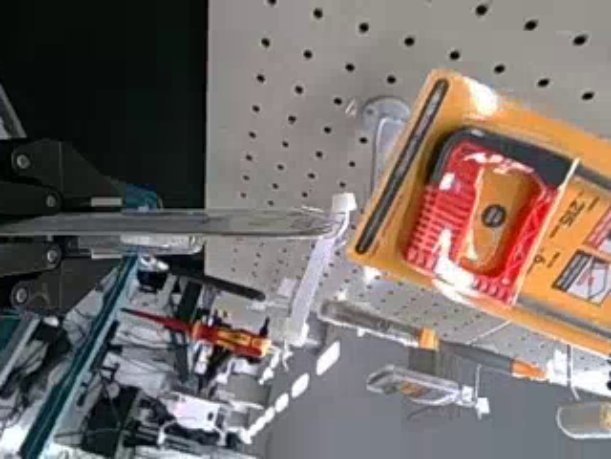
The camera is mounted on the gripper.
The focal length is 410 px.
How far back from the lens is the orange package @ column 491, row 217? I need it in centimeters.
24.5 cm

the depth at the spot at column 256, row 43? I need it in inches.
10.6 in

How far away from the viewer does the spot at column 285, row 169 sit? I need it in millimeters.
367 mm

